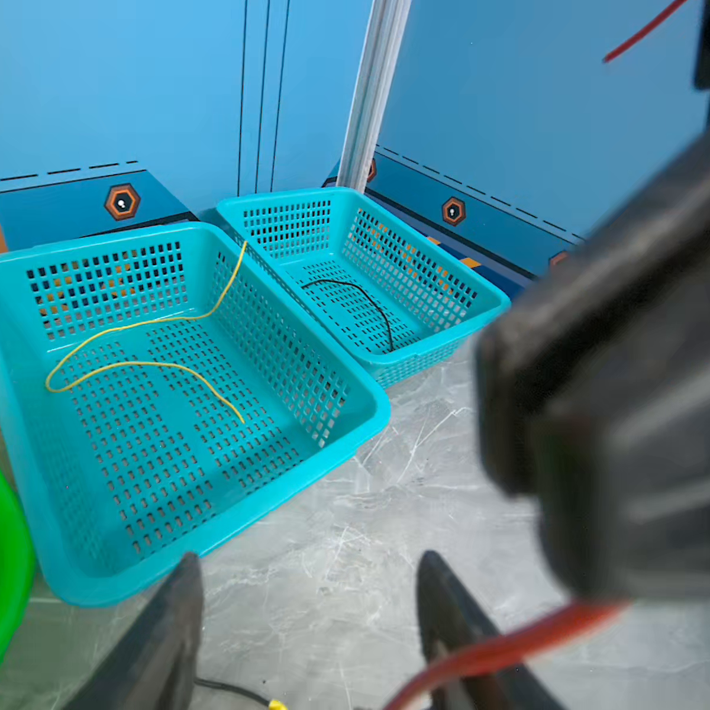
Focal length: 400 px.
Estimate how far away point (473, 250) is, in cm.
69.4
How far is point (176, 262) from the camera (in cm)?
50.5
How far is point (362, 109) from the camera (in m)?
0.720
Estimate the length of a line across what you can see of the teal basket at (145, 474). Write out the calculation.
Real size ~ 25.9 cm
Edges: (7, 442), (341, 349)
Size in the image = sqrt((341 - 7)**2 + (442 - 349)**2) = 347 px
